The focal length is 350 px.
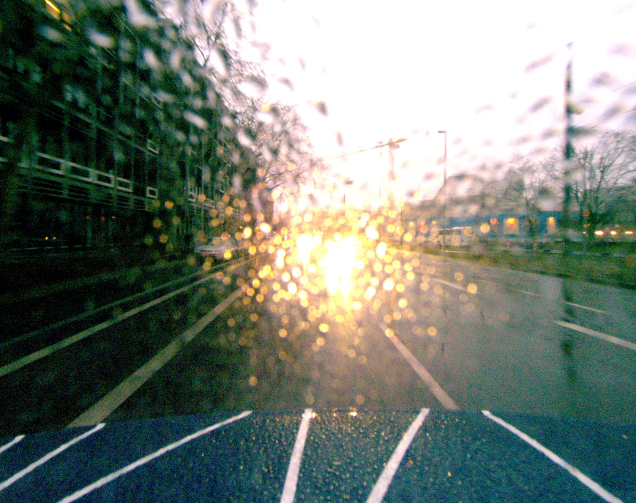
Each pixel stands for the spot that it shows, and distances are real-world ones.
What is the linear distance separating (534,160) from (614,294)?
4992 centimetres

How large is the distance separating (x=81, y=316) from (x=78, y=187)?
627 inches

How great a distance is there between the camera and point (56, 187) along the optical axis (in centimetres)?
1907

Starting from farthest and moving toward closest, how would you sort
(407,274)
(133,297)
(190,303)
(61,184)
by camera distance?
(61,184) > (407,274) > (133,297) > (190,303)

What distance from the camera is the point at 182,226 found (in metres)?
33.4

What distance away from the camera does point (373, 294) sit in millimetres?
10426

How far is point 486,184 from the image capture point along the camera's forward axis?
2033 cm

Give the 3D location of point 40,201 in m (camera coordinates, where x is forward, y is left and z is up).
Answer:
(18.95, 15.70, 2.84)

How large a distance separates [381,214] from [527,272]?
31629mm

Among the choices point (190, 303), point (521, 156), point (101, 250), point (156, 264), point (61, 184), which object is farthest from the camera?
point (521, 156)

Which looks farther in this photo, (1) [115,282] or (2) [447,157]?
(2) [447,157]

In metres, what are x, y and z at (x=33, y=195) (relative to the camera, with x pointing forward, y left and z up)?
(16.05, 13.63, 2.69)

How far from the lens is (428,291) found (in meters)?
10.8

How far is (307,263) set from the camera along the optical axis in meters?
20.8

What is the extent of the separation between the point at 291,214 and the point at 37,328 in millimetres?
58794

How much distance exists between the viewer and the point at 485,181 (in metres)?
20.2

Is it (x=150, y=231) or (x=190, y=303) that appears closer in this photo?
(x=190, y=303)

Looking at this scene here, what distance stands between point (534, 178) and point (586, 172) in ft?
19.8

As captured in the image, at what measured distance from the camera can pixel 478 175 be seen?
20.5 metres

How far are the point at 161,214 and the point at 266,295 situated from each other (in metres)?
25.1

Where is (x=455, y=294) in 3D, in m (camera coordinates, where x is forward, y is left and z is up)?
(10.19, -3.95, -1.23)

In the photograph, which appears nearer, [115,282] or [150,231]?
[115,282]

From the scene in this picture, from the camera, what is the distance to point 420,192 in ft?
104
